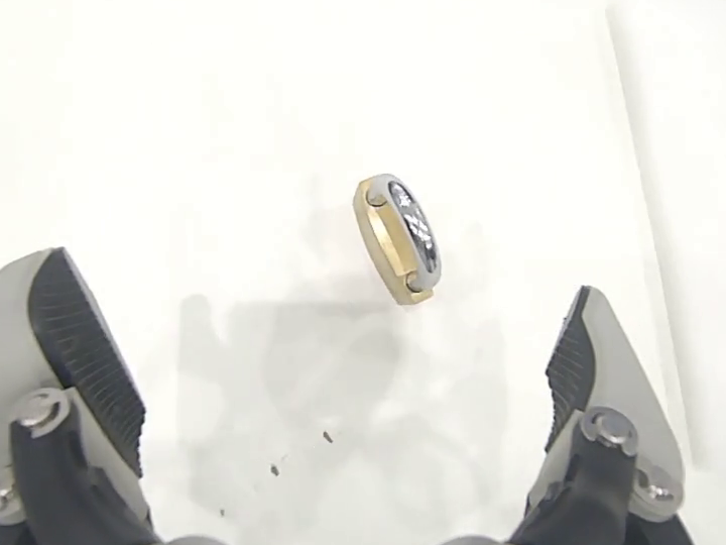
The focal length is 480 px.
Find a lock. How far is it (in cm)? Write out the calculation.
Position in the image: (400, 241)
Endpoints: (372, 177), (425, 299)
Apparent size = √((425 - 372)² + (299 - 177)²) = 133 px
Actual size ≈ 4.5 cm
Depth = focal length × actual size / apparent size = 480 × 4.5 / 133 = 16.2 cm
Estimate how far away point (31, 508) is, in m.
0.069
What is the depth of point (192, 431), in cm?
18.6
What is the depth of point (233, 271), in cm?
19.0
